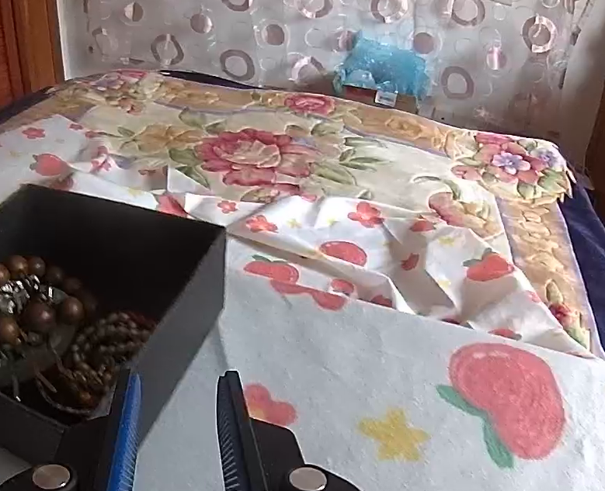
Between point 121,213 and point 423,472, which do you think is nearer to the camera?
point 423,472

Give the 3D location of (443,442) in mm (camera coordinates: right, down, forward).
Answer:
(73, 92, 211)

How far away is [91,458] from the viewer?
0.075 meters

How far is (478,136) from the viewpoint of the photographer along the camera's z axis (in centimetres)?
124.1

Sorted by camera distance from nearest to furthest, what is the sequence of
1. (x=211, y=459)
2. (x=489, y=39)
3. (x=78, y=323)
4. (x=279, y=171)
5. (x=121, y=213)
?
(x=211, y=459) → (x=78, y=323) → (x=121, y=213) → (x=279, y=171) → (x=489, y=39)

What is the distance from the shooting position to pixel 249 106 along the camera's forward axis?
4.143ft

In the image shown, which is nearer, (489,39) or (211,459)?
(211,459)

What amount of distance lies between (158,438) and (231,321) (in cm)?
8.1

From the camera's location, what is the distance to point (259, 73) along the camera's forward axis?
1.998 m

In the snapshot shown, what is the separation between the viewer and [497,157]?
3.838ft

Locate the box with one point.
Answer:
[172, 281]

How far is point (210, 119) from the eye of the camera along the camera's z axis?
118.8 centimetres

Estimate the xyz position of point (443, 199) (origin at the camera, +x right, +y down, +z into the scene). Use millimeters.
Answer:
(304, -97, 991)

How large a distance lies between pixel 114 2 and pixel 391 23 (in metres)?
1.227

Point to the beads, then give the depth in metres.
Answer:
(17, 316), 0.193 metres

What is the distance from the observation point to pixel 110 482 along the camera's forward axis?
0.229 ft

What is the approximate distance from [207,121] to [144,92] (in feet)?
0.761

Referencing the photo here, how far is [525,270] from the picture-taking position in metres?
0.826

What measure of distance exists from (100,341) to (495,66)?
1961mm
